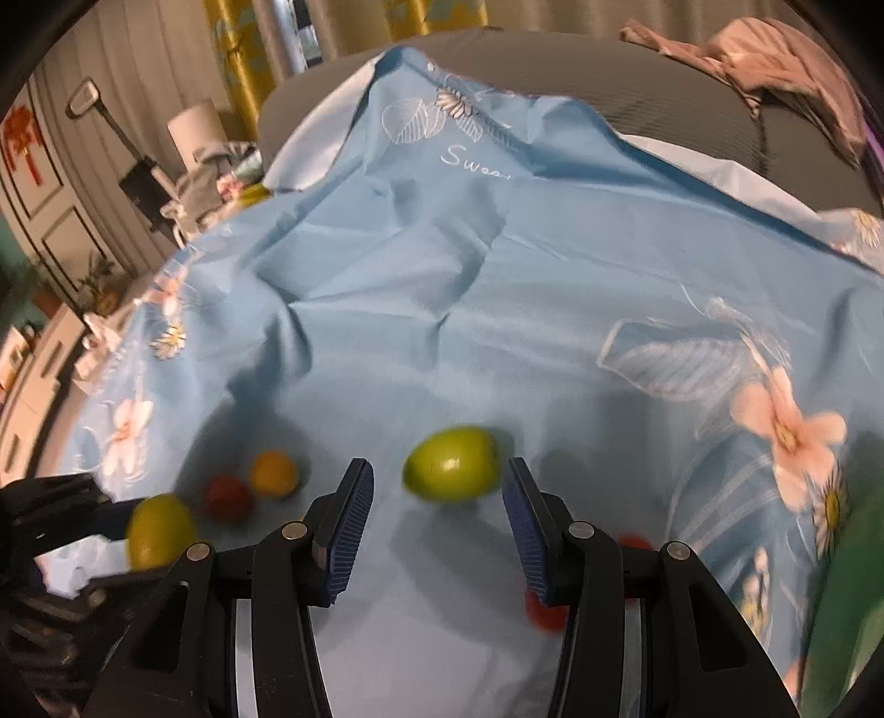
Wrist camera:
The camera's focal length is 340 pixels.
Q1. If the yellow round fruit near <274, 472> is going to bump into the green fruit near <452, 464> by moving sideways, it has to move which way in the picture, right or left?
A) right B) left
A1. A) right

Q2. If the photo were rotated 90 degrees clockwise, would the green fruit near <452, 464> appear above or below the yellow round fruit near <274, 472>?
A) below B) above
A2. A) below

